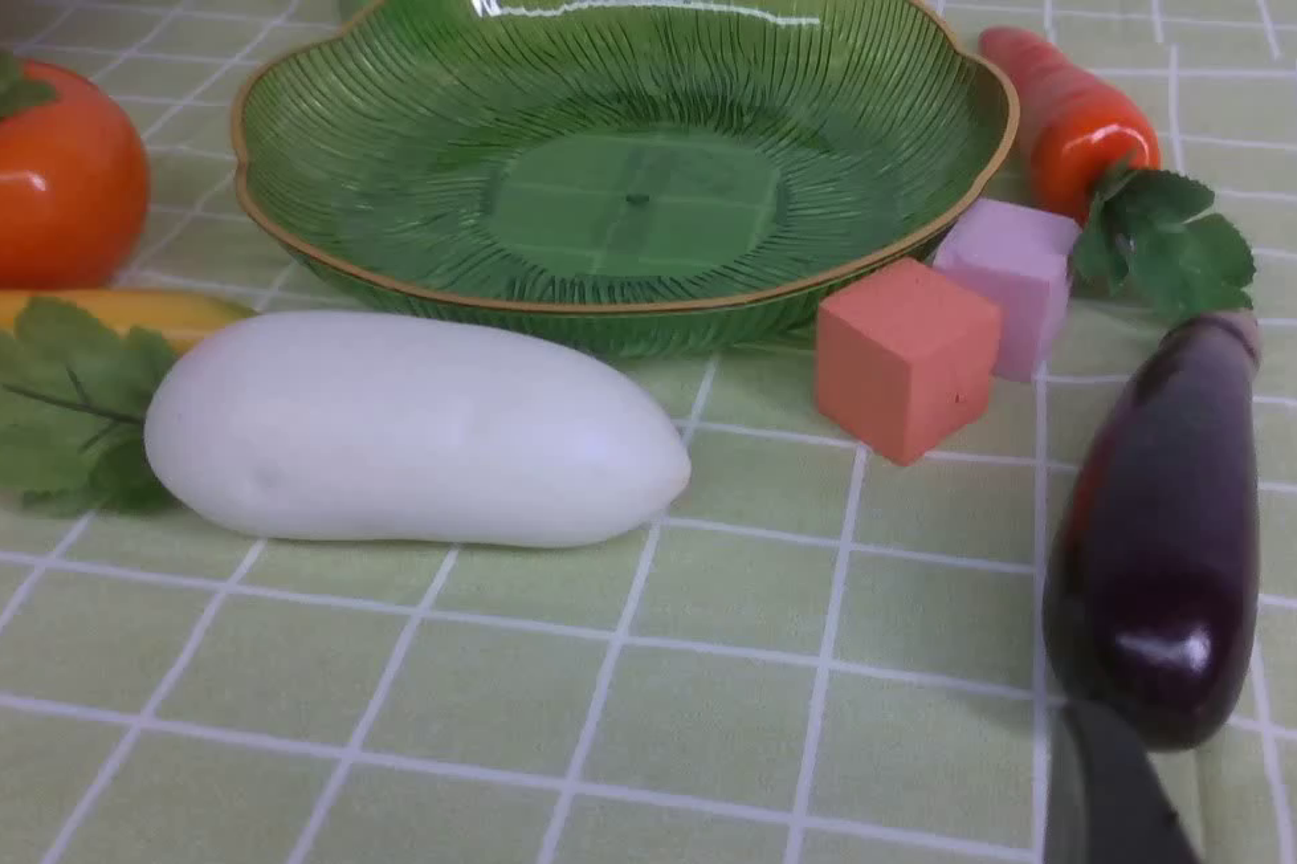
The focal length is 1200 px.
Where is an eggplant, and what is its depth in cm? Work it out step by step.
Pixel: (1149, 611)
Endpoints: (1057, 531), (1257, 531)
Size in the image = 1257 − 1057 = 200 px
Physical size ≈ 4.0 cm
Distance = focal length × physical size / size in the image = 1200 × 4.0 / 200 = 24.0 cm
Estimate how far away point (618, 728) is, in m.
0.263
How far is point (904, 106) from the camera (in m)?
0.431
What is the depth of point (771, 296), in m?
0.319
